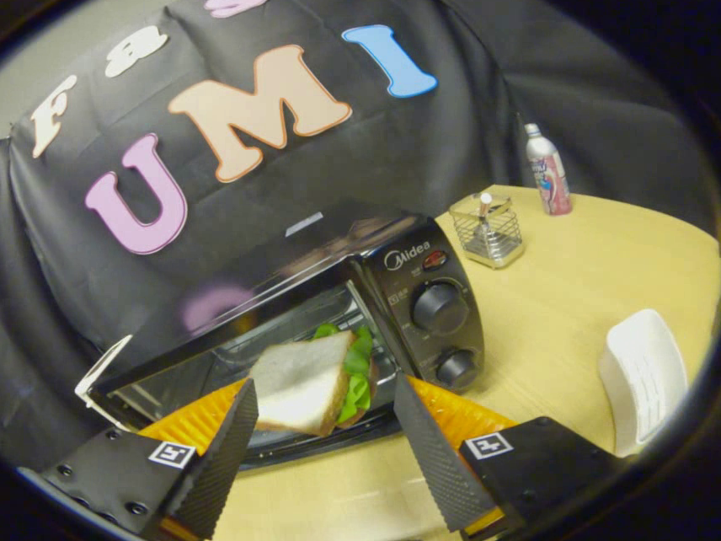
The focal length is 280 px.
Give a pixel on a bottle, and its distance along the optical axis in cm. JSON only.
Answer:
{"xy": [549, 172], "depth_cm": 37.4}

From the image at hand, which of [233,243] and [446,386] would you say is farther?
[233,243]

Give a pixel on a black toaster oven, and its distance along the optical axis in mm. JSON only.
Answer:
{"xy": [429, 298], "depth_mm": 149}

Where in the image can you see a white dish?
(645, 378)

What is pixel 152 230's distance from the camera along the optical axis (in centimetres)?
52.1

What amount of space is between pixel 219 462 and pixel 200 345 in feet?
0.270

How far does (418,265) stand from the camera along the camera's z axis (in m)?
0.144

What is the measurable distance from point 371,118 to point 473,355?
24.11 inches

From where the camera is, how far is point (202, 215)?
544 mm

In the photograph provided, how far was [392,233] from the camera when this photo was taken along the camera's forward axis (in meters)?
0.143

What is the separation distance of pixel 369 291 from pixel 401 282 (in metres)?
0.018

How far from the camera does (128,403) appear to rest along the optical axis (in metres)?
0.145

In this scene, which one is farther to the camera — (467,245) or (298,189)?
(298,189)

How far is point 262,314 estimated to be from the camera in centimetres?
13.3

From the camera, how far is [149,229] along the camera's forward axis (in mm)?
518

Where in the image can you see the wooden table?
(582,298)

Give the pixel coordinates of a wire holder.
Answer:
(488, 230)

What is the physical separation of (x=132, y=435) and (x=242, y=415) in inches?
2.23

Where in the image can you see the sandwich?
(298,383)

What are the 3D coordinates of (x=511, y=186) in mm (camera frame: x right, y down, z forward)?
(465, -288, 711)

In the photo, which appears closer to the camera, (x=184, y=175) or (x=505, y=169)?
(x=184, y=175)

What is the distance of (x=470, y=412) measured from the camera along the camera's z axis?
3.83 inches

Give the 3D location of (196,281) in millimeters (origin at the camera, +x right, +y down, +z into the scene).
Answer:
(-400, 29, 593)
